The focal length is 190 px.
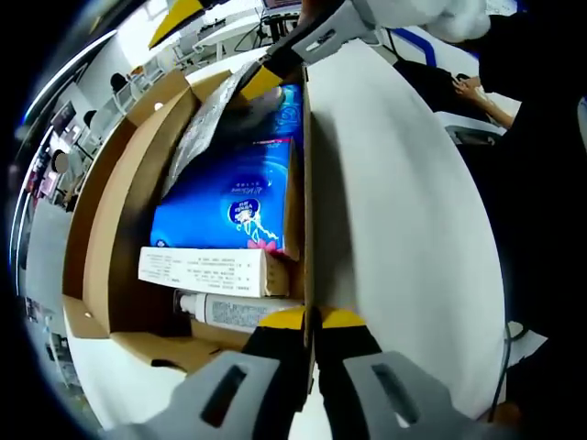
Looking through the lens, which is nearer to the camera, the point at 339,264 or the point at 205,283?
the point at 205,283

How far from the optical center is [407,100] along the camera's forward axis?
0.796 ft

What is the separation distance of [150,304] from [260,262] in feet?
0.485

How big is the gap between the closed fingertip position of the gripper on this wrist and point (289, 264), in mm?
43

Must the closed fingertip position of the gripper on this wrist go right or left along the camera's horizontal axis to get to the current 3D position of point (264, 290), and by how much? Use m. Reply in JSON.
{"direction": "left", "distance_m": 0.022}

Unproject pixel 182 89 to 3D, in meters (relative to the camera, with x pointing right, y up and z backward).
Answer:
(-0.176, 0.187, -0.181)

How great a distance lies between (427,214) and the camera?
170 mm

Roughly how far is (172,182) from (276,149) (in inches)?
4.07

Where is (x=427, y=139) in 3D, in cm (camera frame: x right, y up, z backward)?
(16.3, 11.1, -20.7)

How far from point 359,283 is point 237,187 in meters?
0.126

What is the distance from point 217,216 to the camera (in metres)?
0.131

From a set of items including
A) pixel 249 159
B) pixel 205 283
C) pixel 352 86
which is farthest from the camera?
pixel 352 86

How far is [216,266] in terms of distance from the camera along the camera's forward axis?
0.363 ft

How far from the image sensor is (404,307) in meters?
0.141

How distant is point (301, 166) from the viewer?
178 millimetres

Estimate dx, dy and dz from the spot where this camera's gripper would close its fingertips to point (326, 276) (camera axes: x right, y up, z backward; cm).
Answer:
(1.9, 0.5, -3.6)

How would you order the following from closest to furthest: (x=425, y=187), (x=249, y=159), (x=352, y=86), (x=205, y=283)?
(x=205, y=283) < (x=249, y=159) < (x=425, y=187) < (x=352, y=86)

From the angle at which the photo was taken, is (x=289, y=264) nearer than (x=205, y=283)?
No

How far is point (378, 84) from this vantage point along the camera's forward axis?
0.866 ft

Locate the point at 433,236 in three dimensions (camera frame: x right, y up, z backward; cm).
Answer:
(12.4, -1.3, -16.1)

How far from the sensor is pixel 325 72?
11.51 inches

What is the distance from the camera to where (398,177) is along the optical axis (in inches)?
7.42

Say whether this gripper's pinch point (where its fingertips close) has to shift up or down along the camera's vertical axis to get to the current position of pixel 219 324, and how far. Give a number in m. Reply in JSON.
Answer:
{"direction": "down", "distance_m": 0.032}

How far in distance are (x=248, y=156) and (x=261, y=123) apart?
4.7cm

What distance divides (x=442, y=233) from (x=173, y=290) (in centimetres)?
29.1

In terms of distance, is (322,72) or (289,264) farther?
(322,72)

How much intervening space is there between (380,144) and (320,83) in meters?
0.174
